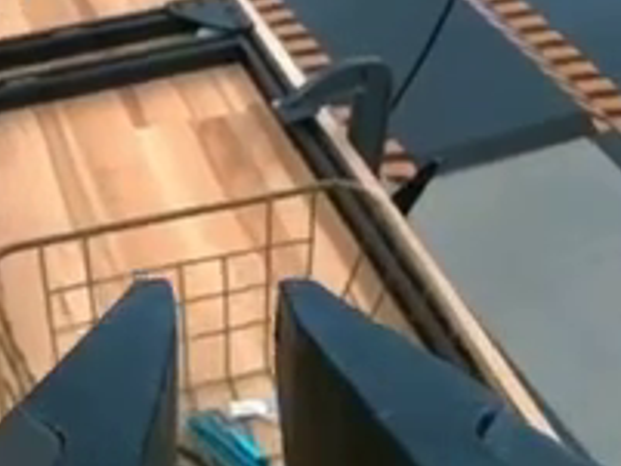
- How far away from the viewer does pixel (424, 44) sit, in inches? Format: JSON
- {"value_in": 90.1}
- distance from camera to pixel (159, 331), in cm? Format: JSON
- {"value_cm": 9.0}
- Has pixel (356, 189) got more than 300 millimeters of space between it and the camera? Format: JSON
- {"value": true}
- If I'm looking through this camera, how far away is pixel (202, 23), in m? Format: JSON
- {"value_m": 0.855}
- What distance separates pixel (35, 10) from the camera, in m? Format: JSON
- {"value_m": 0.873}
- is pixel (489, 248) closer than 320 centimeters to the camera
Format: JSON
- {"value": true}
